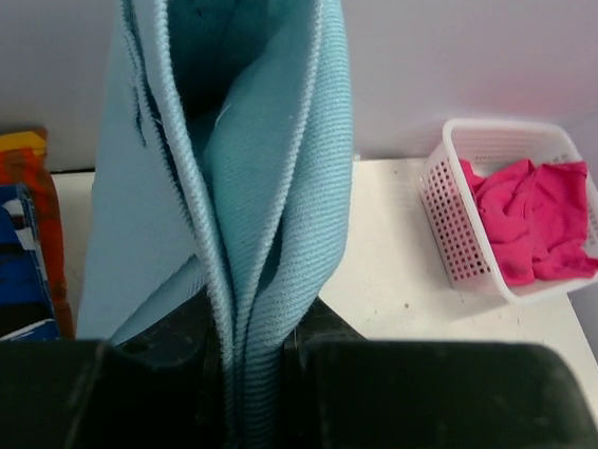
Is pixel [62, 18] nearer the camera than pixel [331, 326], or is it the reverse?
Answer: The nearer to the camera, of pixel [62, 18] and pixel [331, 326], is pixel [331, 326].
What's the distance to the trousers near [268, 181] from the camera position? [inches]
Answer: The distance between the lens and the trousers near [268, 181] is 3.6 in.
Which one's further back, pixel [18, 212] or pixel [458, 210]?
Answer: From the camera's viewpoint, the farther of pixel [18, 212] and pixel [458, 210] is pixel [458, 210].
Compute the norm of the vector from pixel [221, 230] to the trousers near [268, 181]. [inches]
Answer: A string stretched from pixel [221, 230] to the trousers near [268, 181] would measure 0.6 in.
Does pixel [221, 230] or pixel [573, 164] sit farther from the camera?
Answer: Given pixel [221, 230] and pixel [573, 164], the farther one from the lens is pixel [573, 164].
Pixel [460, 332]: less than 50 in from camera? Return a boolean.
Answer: True
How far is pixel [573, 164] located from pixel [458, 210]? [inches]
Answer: Pixel [458, 210] lies at a distance from pixel [573, 164] of about 12.2 in.
